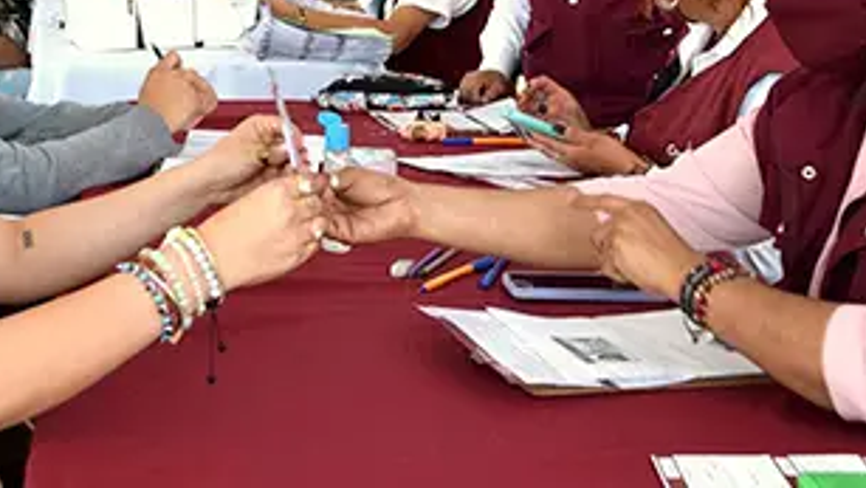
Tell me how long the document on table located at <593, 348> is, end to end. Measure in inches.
Around 11.8 inches long.

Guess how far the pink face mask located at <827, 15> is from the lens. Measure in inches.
Looks like 74.3 inches.

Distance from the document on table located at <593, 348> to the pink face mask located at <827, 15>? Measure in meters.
approx 0.358 meters

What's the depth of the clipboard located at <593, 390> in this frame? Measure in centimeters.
It's roughly 178.1 centimeters from the lens.

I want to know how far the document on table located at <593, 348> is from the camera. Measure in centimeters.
It's 187.9 centimeters away.

